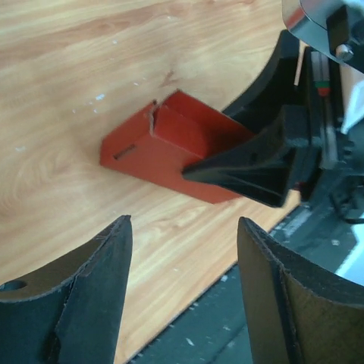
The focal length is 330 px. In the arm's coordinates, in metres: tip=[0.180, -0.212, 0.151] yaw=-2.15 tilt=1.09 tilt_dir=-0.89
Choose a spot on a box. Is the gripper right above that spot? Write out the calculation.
Box: pixel (163, 148)
Spot straight below the gripper: (91, 221)
Offset right in the image: about 0.024 m
Offset up in the image: about 0.051 m
Image right, in the arm's axes = (cos(yaw), sin(yaw)) = (cos(-2.15), sin(-2.15)) = (-0.547, -0.837)
Image up, in the arm's axes = (-sin(yaw), cos(yaw)) = (0.837, -0.547)
Move = offset right * image right + offset up * image up = 0.024 * (-0.547, -0.837) + 0.051 * (0.837, -0.547) = (0.030, -0.048) m
Goal = tip + move = (0.180, -0.212) + (0.030, -0.048) = (0.210, -0.260) m
Length of the move = sqrt(0.030^2 + (-0.048)^2) = 0.057 m
Lined up (within 0.02 m)? 0.057 >= 0.02, so no
